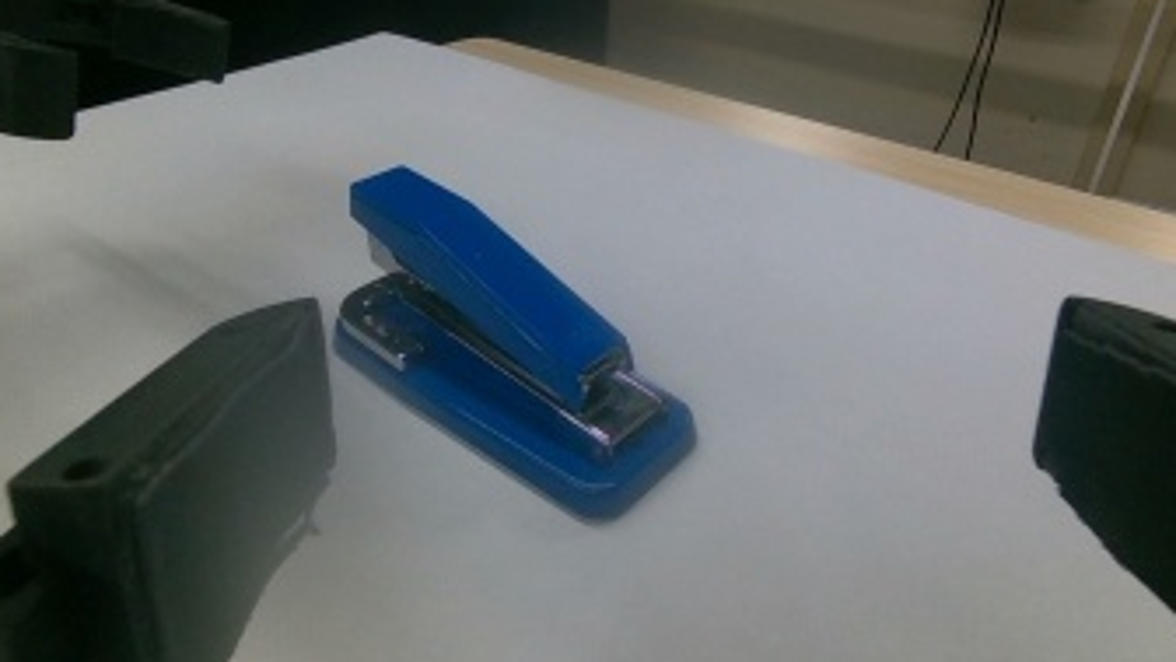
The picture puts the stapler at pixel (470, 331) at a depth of 24.4 centimetres.
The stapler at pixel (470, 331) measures 5.8 centimetres across.
